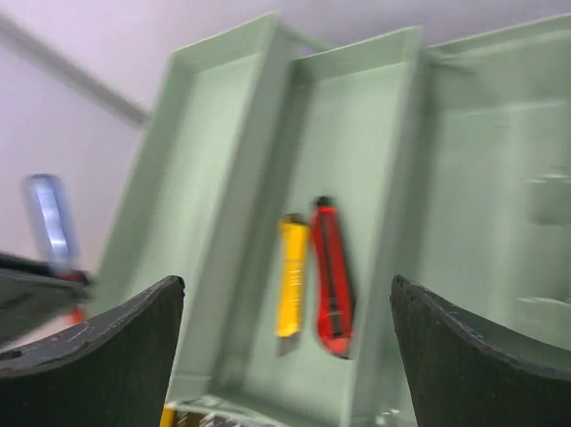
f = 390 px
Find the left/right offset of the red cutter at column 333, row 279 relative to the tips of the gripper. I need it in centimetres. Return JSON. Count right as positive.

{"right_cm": 4}

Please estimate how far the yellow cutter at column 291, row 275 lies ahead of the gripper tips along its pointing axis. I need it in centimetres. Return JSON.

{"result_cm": 14}

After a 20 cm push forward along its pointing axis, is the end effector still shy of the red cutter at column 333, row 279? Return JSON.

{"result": false}

